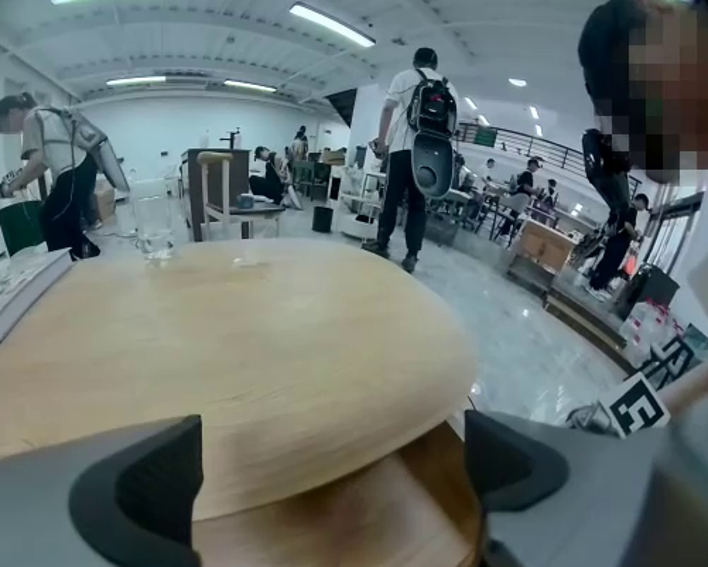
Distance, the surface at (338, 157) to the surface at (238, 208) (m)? 4.535 m.
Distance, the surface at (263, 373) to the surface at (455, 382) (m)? 0.207 m.
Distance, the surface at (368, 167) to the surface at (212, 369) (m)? 4.417 m.
